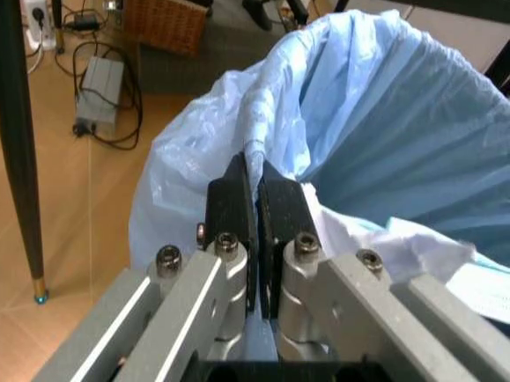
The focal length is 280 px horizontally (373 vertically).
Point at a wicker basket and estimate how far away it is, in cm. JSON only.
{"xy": [164, 21], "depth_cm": 106.5}
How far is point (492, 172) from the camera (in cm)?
19.0
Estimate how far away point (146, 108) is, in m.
1.145
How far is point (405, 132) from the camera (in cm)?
20.6
